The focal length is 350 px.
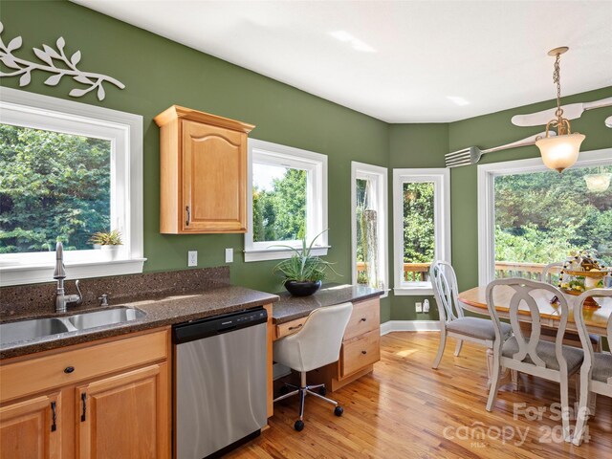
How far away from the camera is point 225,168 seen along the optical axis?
8.20 ft

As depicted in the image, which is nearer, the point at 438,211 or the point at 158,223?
the point at 158,223

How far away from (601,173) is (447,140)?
1.63 meters

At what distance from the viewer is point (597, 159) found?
3.44 metres

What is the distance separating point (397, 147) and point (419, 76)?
1464 mm

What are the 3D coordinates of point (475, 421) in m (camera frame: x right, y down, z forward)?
(1.18, 1.34, 2.44)

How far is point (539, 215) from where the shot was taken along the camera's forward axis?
12.9ft

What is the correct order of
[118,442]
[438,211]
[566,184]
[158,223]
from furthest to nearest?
[438,211] > [566,184] > [158,223] > [118,442]

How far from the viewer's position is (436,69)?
2.99 m

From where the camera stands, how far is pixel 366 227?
13.9 ft

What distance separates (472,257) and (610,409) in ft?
6.60

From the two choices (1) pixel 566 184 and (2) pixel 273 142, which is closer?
(2) pixel 273 142

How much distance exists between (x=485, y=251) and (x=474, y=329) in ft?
4.87

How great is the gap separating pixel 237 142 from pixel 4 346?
177 cm

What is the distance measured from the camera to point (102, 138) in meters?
2.30

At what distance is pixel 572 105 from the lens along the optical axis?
2.63 metres

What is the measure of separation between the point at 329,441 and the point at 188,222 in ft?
5.51

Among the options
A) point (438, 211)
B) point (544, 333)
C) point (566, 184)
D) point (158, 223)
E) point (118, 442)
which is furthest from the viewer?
point (438, 211)

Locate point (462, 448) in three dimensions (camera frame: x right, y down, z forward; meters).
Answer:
(0.96, 1.35, 2.14)

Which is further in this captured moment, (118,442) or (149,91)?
(149,91)

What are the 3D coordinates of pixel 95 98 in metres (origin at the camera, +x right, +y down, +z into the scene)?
(-1.32, -0.82, 2.19)

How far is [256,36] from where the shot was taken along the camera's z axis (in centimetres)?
249

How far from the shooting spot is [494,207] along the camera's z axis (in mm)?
4246
